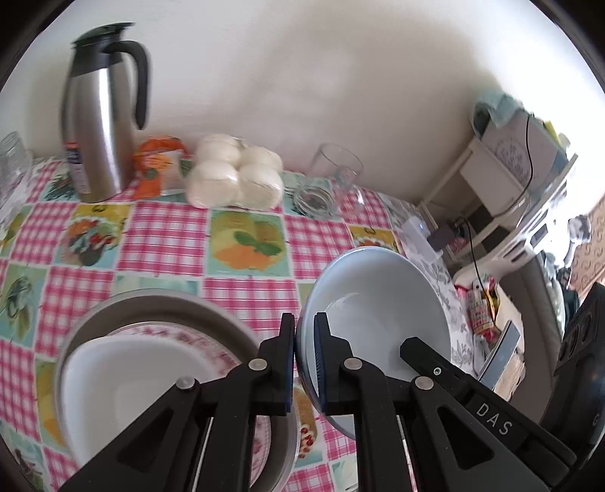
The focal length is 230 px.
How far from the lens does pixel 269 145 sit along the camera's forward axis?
44.4 cm

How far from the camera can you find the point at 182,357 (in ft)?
0.610

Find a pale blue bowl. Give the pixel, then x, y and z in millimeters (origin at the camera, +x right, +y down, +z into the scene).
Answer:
(378, 302), at (54, 31, 156)

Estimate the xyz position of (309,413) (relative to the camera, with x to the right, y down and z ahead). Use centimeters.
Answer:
(0.9, 17.7, 22.5)

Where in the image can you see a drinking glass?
[333,177]

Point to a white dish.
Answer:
(132,371)

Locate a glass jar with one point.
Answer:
(13, 166)

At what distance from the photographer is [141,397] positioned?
15.0cm

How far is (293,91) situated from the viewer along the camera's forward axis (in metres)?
0.350

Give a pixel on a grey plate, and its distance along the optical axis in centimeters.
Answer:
(159, 302), 18.9 centimeters

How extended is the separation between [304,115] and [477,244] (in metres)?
0.505

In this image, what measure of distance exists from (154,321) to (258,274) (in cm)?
14.9

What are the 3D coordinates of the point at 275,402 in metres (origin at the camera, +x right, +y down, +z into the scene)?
(-0.008, 0.045, 0.064)

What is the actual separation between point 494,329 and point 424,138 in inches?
20.11

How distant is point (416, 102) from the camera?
0.381m

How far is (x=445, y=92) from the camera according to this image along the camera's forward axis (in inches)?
13.82

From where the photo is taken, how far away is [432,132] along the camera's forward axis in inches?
17.72

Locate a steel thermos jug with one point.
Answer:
[101, 113]

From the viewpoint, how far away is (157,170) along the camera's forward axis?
279mm

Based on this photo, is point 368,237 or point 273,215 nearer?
point 273,215

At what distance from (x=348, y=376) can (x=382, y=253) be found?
3.59 inches

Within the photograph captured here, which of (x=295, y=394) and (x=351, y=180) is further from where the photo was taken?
(x=351, y=180)

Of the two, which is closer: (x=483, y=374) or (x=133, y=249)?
(x=133, y=249)
